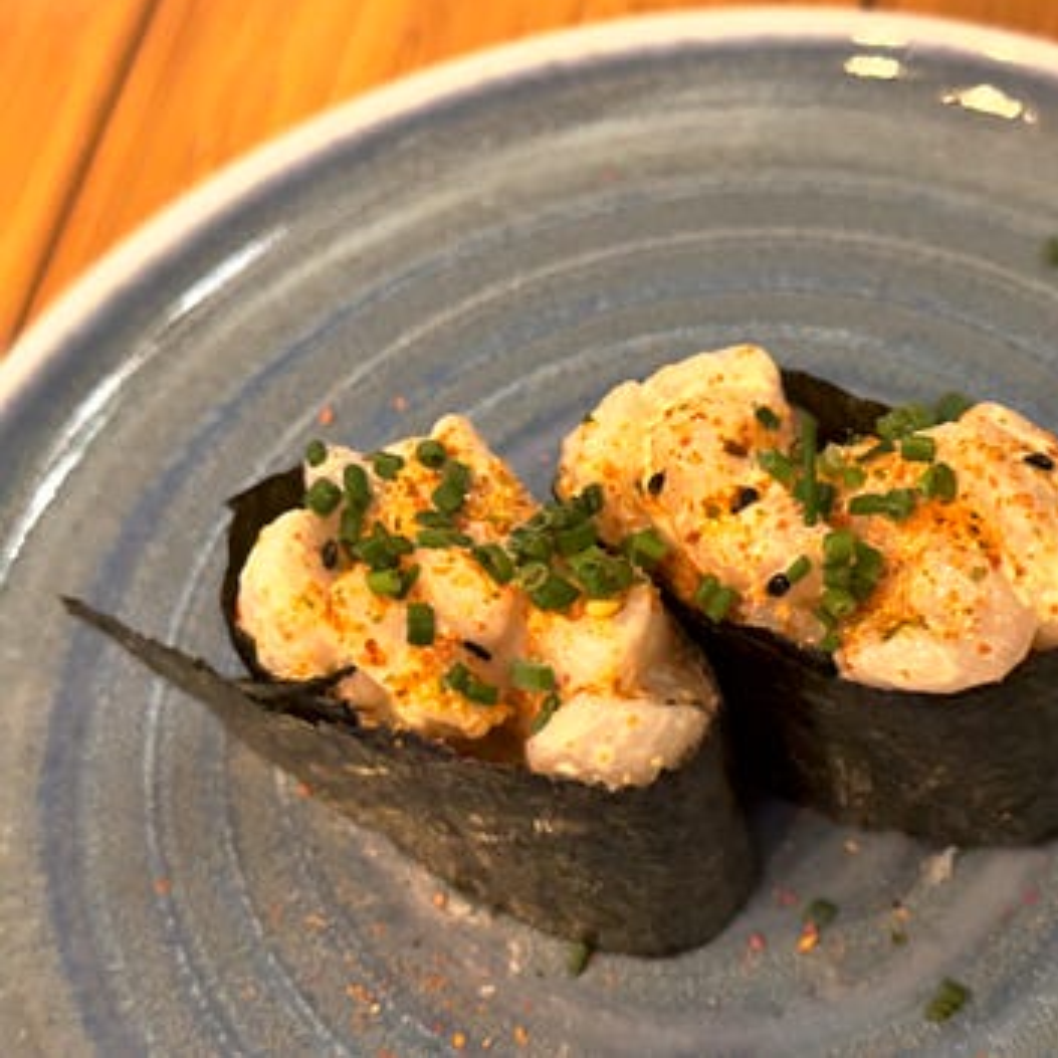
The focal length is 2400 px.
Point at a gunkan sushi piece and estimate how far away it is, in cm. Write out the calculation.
Location: (480, 688)
Opposite edges: (239, 495), (739, 899)
Size in pixels = √((739 - 239)² + (899 - 495)²) = 643 px
Physical size ≈ 5.5 cm
Depth = focal length × physical size / size in pixels = 2400 × 5.5 / 643 = 20.5 cm
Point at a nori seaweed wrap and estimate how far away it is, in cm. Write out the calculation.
Location: (483, 791)
Opposite edges: (67, 604), (736, 911)
Size in pixels = √((736 - 67)² + (911 - 604)²) = 736 px
Physical size ≈ 6.5 cm
Depth = focal length × physical size / size in pixels = 2400 × 6.5 / 736 = 21.2 cm
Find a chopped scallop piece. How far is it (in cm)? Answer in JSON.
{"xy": [1041, 516], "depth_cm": 20.4}
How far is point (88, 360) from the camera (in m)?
0.260
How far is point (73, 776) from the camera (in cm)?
23.6
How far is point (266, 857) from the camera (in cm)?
23.3
